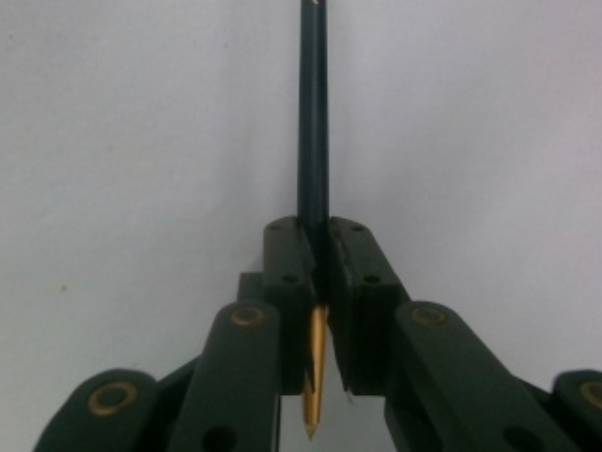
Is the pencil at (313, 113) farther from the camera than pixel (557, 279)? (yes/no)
no

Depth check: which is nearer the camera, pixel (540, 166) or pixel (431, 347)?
pixel (431, 347)

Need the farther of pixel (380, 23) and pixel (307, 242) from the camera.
pixel (380, 23)

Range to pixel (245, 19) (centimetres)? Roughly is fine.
approx. 12 cm

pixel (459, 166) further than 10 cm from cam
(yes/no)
yes

